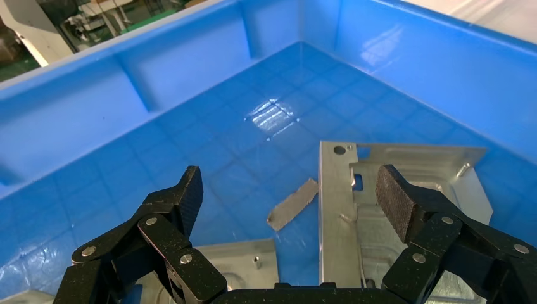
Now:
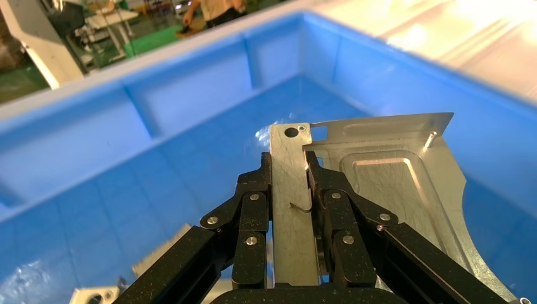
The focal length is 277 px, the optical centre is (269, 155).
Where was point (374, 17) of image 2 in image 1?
out of view
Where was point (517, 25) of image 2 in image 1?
out of view
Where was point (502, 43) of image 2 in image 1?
out of view
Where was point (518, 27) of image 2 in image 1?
out of view
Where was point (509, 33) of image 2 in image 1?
out of view
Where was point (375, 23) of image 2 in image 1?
out of view
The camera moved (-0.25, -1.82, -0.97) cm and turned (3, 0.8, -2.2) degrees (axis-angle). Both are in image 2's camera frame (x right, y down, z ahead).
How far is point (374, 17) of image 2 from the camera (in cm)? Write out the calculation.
Same point in image 1: out of view, so can't triangulate
Estimated depth: about 48.0 cm
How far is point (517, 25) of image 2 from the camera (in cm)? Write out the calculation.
Same point in image 1: out of view, so can't triangulate
Estimated depth: about 41.6 cm
